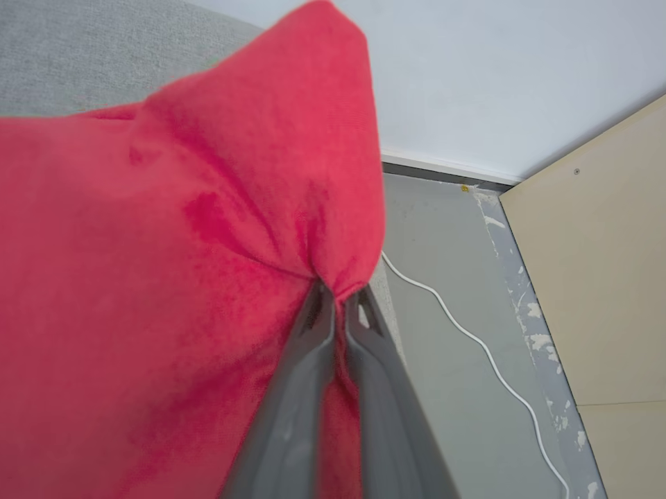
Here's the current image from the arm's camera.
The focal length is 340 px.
Depth estimate for the surface at (x=486, y=327), please. Give it in centimeters. Format: JSON Answer: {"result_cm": 72.2}
Depth estimate for the surface at (x=615, y=26), please. Give it in centimeters. Format: JSON Answer: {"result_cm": 48.2}
Depth estimate for the surface at (x=565, y=211), please. Give it in centimeters. Format: JSON Answer: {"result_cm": 76.1}
Depth estimate for the surface at (x=565, y=437), please. Give it in centimeters. Format: JSON Answer: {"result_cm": 67.6}
Depth estimate for the surface at (x=457, y=201), please. Give it in centimeters. Format: JSON Answer: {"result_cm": 86.8}
Depth estimate for the surface at (x=576, y=419), please. Give it in centimeters. Format: JSON Answer: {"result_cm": 71.3}
distance camera the surface at (x=549, y=364)
Give it in centimeters. Format: JSON Answer: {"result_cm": 75.5}
